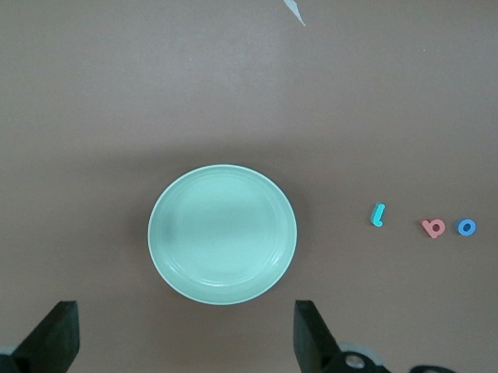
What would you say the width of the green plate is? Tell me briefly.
196 mm or so.
